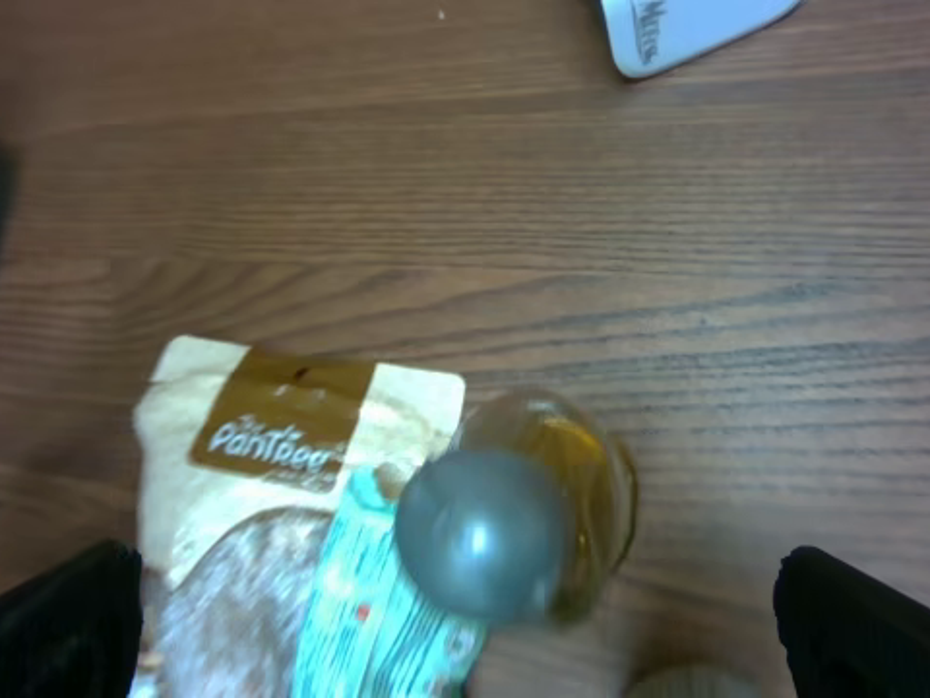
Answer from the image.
Question: What lateral offset separates the teal packet at pixel (386, 646) from the gripper's fingertips (mm)? No need to be exact.
Answer: 33 mm left

Question: Based on the wrist camera image, which vertical direction must the end effector shift to point directly at the teal packet at pixel (386, 646)?
Answer: down

Question: How should I move, left or right, to get my gripper in line with the Pantree pouch at pixel (260, 425)?
Answer: left

Question: how far is the Pantree pouch at pixel (260, 425) in front of gripper along the direction its pointing
Answer in mm. No need to be exact.
Answer: 169 mm

